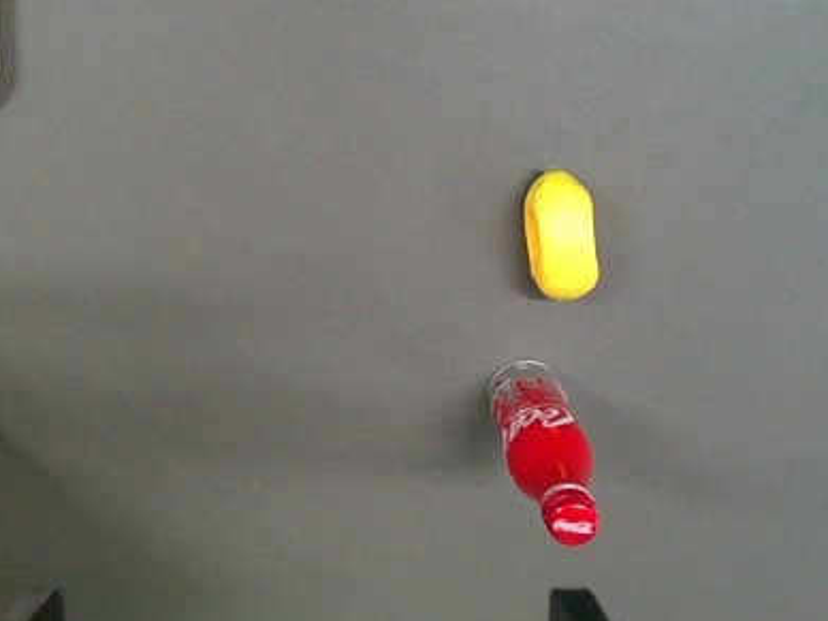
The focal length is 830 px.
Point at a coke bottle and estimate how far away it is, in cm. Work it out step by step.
Pixel: (545, 444)
Edges: (509, 465), (586, 440)
Size in pixels = √((586 - 509)² + (465 - 440)²) = 81 px
Real size ≈ 4.8 cm
Depth = focal length · real size / size in pixels = 830 · 4.8 / 81 = 49.2 cm
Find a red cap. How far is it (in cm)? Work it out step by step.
Pixel: (568, 508)
Edges: (570, 485), (570, 545)
Size in pixels = 545 - 485 = 60 px
Real size ≈ 3.1 cm
Depth = focal length · real size / size in pixels = 830 · 3.1 / 60 = 42.9 cm
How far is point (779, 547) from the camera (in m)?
0.635
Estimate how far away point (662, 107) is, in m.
0.544
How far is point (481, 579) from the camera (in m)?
0.650
